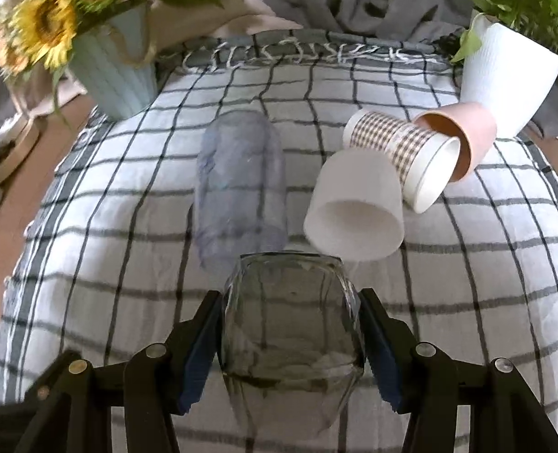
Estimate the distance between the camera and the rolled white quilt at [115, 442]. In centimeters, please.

can't see any rolled white quilt

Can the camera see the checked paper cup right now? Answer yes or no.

yes

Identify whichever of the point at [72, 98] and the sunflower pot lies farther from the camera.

point at [72, 98]

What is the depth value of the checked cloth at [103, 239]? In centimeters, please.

23.5

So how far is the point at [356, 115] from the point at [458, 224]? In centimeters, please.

13.4

